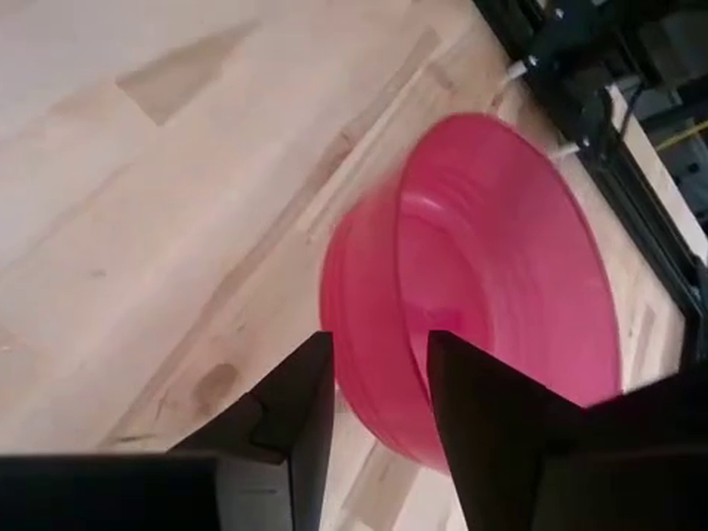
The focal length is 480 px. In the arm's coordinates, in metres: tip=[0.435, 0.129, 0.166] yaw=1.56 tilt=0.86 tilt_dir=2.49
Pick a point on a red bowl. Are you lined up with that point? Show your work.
Red bowl: at (462, 252)
Spot straight below the gripper: (168, 388)
Error right in the picture ≈ 0.066 m
Error up in the picture ≈ 0.047 m
Picture right, in the arm's axes = (cos(yaw), sin(yaw)) = (cos(1.56), sin(1.56)) = (0.011, 1.000)
Picture up, in the arm's axes = (-sin(yaw), cos(yaw)) = (-1.000, 0.011)
Move = error right · picture right + error up · picture up = 0.066 · (0.011, 1.000) + 0.047 · (-1.000, 0.011) = (-0.046, 0.067) m
Target = tip + move = (0.435, 0.129) + (-0.046, 0.067) = (0.389, 0.196) m
Distance to move = √((-0.046)² + 0.067²) = 0.081 m
Lined up (within 0.02 m)? 0.081 ≥ 0.02, so no
